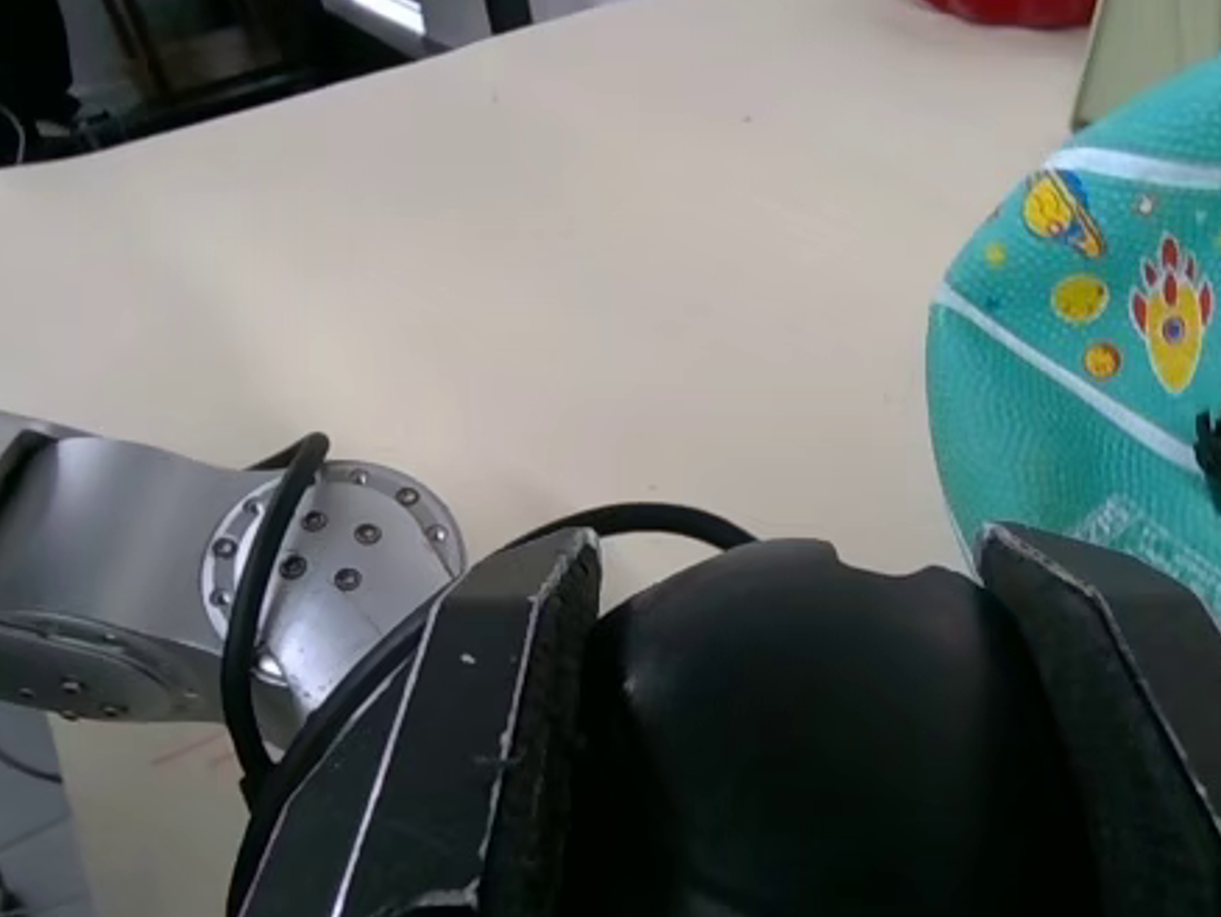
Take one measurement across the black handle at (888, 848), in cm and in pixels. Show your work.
Real size: about 3.5 cm
Edge pixels: (573, 840), (1088, 854)
Apparent size = sqrt((1088 - 573)^2 + (854 - 840)^2) = 515 px
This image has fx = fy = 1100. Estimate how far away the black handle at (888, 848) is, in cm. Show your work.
Depth = focal length * real size / apparent size = 1100 * 3.5 / 515 = 7.5 cm
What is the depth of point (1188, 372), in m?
0.228
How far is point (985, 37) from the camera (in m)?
0.662
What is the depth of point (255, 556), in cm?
23.2
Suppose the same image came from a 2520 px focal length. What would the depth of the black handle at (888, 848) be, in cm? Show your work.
Depth = focal length * real size / apparent size = 2520 * 3.5 / 515 = 17.1 cm
